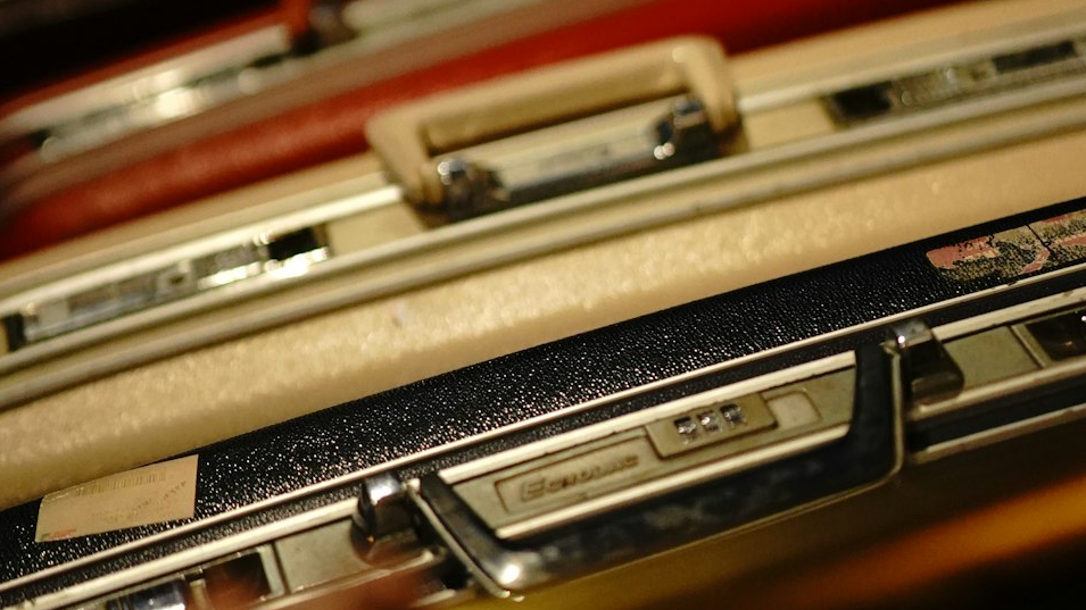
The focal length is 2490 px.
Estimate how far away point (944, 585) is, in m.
0.664
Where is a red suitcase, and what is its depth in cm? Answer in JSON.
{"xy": [431, 44], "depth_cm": 96.1}
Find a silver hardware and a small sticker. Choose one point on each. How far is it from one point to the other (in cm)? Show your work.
Silver hardware: pixel (170, 284), depth ≈ 80.2 cm
Small sticker: pixel (119, 501), depth ≈ 72.6 cm
Difference in the image plane ≈ 6.0 cm
Depth difference = 80.2 − 72.6 = 7.6 cm
Total distance = √(difference in the image plane² + depth difference²) = √(6.0² + 7.6²) = 9.7 cm
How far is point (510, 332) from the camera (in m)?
0.767
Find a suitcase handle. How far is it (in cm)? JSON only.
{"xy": [652, 516], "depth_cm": 66.6}
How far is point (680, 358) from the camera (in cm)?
72.9
